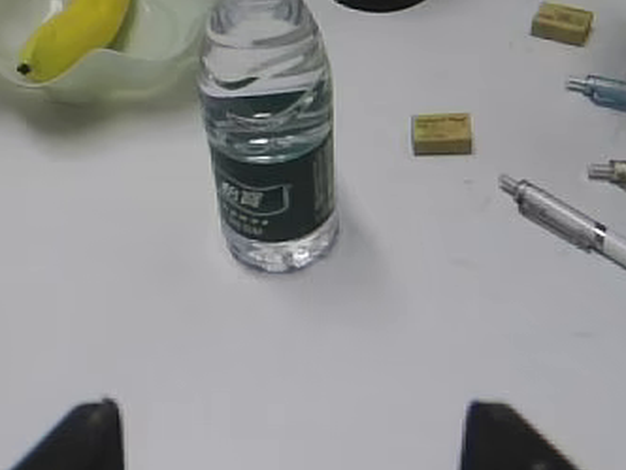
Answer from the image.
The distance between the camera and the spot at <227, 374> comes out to 16.6 inches.
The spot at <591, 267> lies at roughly 18.0 inches from the camera.
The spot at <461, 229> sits 18.7 inches from the camera.
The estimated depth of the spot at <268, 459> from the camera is 15.5 inches.
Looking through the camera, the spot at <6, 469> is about 15.6 inches away.
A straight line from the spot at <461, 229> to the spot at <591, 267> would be 2.5 inches long.
